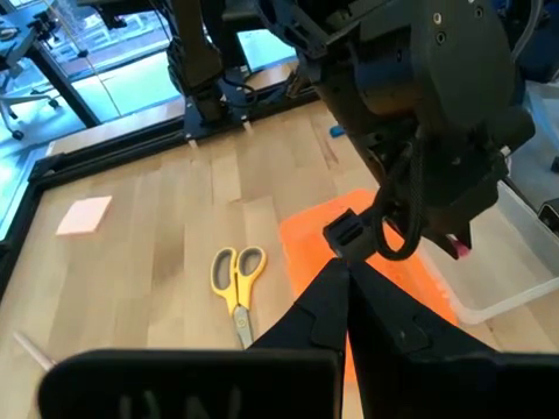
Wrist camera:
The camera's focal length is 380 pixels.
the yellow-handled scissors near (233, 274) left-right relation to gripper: Left.
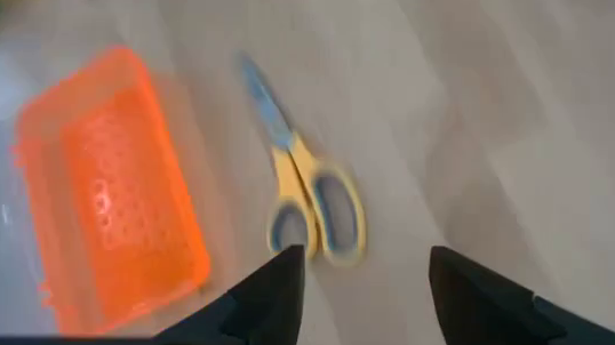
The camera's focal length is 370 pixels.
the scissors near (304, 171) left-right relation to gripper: Left.
